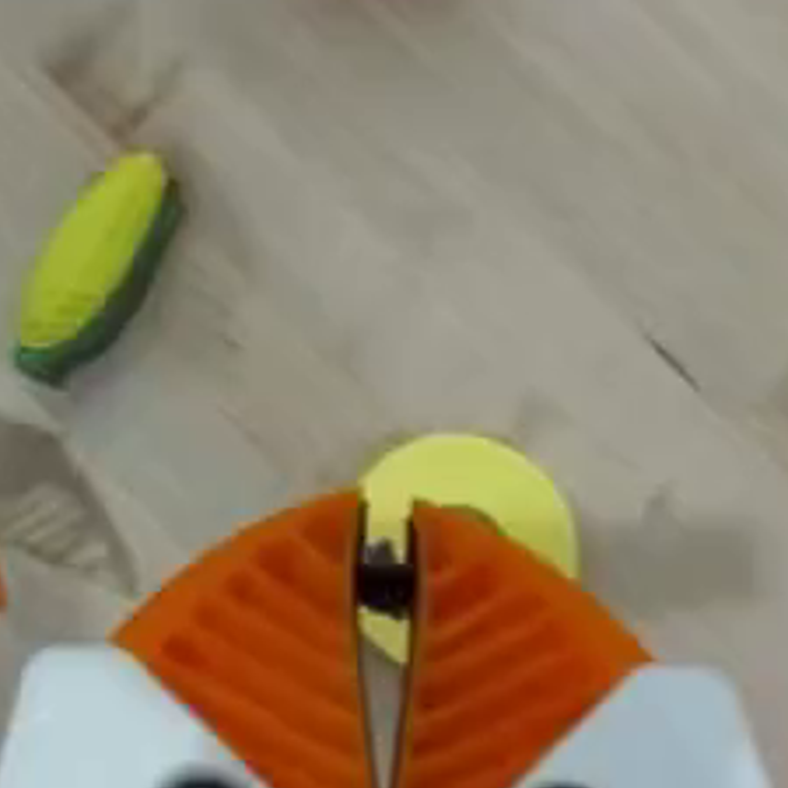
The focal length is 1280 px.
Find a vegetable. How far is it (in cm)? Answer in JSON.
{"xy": [96, 264], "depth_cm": 45.3}
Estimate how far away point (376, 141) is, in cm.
48.9
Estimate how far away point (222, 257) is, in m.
0.486
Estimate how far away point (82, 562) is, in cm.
47.9
